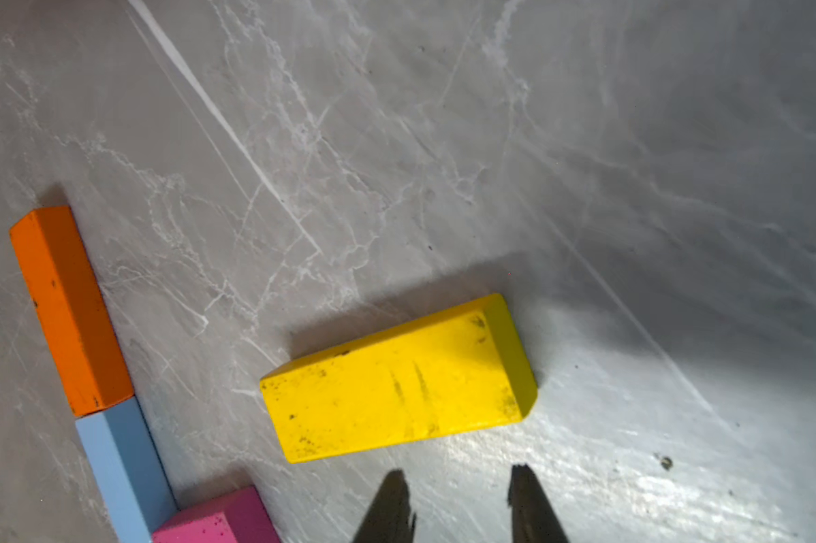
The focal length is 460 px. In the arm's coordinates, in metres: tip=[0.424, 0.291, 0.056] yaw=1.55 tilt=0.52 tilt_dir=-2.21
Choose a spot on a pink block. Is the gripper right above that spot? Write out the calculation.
Pink block: at (218, 542)
Going straight down, the gripper lands at: (505, 431)
Gap right in the image ≈ -0.119 m
Gap up in the image ≈ -0.078 m
Image right, in the arm's axes = (cos(yaw), sin(yaw)) = (cos(1.55), sin(1.55)) = (0.021, 1.000)
Image up, in the arm's axes = (-sin(yaw), cos(yaw)) = (-1.000, 0.021)
Move = gap right × image right + gap up × image up = -0.119 × (0.021, 1.000) + (-0.078) × (-1.000, 0.021) = (0.076, -0.121) m
Target = tip + move = (0.424, 0.291) + (0.076, -0.121) = (0.500, 0.170) m
Distance to move = √(0.076² + (-0.121)²) = 0.143 m
Lined up (within 0.02 m)? 0.143 ≥ 0.02, so no
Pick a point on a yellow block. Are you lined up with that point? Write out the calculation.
Yellow block: at (432, 377)
Going straight down, the gripper lands at: (505, 431)
Gap right in the image ≈ -0.021 m
Gap up in the image ≈ 0.009 m
Image right, in the arm's axes = (cos(yaw), sin(yaw)) = (cos(1.55), sin(1.55)) = (0.021, 1.000)
Image up, in the arm's axes = (-sin(yaw), cos(yaw)) = (-1.000, 0.021)
Move = gap right × image right + gap up × image up = -0.021 × (0.021, 1.000) + 0.009 × (-1.000, 0.021) = (-0.009, -0.021) m
Target = tip + move = (0.424, 0.291) + (-0.009, -0.021) = (0.415, 0.270) m
Distance to move = √((-0.009)² + (-0.021)²) = 0.023 m
Lined up (within 0.02 m)? 0.023 ≥ 0.02, so no
